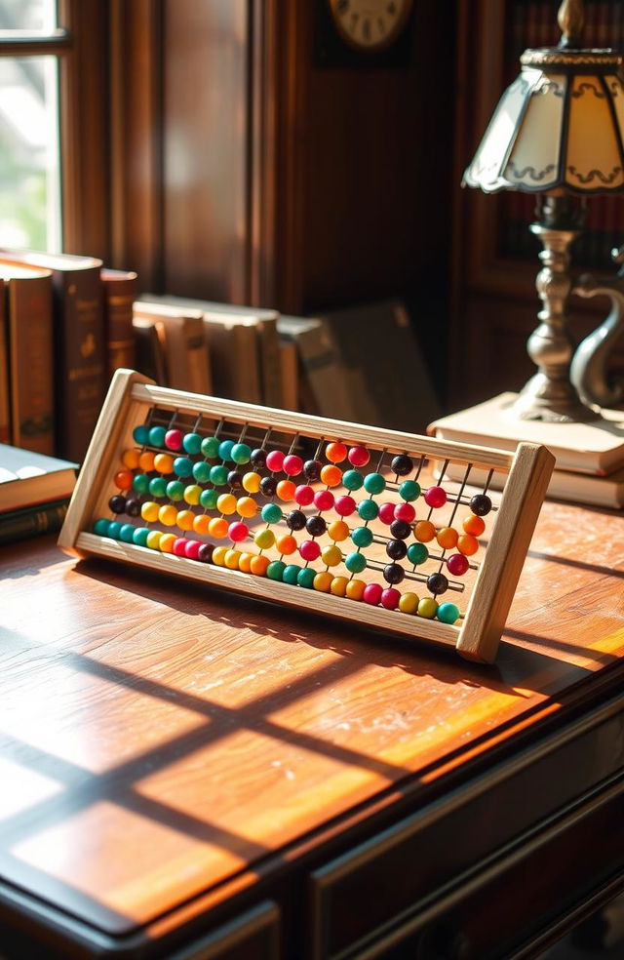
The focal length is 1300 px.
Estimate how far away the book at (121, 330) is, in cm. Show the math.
Edge pixels: (110, 269), (110, 379)
Real size ≈ 15.8 cm
Apparent size = 379 - 269 = 110 px
Distance = focal length × real size / apparent size = 1300 × 15.8 / 110 = 186.7 cm
